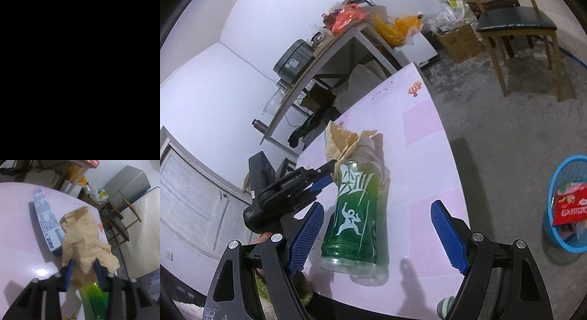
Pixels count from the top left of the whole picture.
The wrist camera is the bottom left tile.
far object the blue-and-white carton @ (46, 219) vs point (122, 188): point (122, 188)
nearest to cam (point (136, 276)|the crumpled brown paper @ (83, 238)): crumpled brown paper @ (83, 238)
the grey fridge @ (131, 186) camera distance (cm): 99.9
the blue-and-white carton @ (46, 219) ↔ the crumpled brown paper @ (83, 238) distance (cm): 8.3
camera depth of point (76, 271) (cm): 11.3
